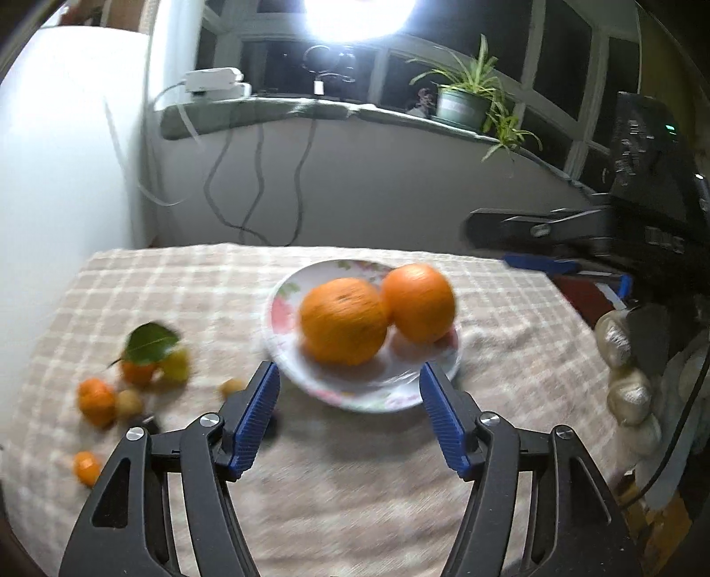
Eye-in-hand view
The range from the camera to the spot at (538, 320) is 13.0 inches.
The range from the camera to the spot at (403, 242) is 28.4 inches.
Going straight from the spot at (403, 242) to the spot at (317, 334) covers 22.7 inches.
